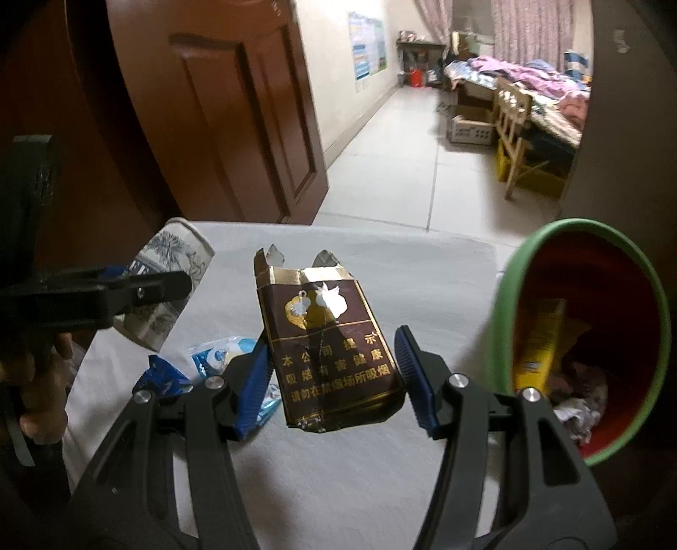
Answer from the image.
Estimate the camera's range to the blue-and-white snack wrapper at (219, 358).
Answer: It's 7.9 inches away.
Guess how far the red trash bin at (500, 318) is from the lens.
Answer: I'd estimate 6.4 inches.
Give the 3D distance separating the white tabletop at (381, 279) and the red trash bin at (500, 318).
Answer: Roughly 5.5 inches in a straight line.
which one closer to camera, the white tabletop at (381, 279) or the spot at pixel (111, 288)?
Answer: Should be the spot at pixel (111, 288).
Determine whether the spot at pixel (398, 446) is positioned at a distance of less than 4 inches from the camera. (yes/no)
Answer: no
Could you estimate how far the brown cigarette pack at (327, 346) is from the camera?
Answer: I'd say 4.3 inches.
